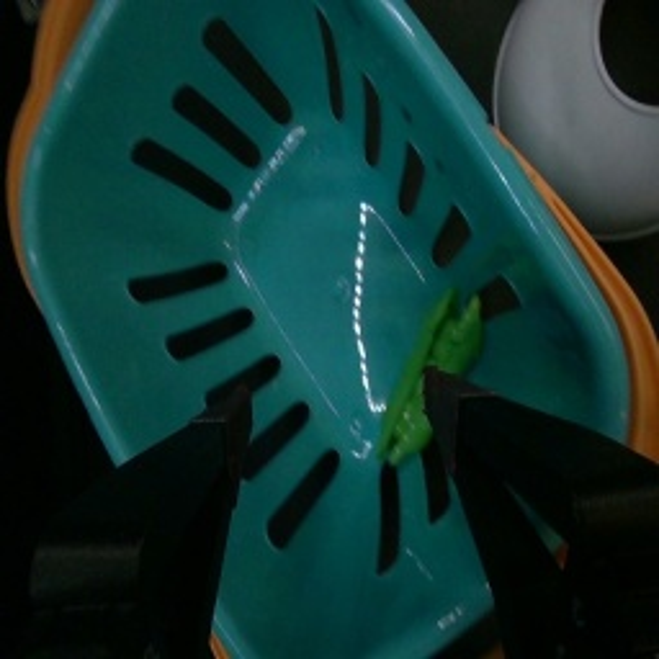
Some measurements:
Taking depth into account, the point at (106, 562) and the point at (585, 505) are 0.08 m apart.
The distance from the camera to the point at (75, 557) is 0.07 m.
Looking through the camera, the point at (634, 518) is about 0.07 m away.
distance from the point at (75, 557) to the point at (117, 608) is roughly 0.01 m
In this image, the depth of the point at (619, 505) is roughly 0.07 m.
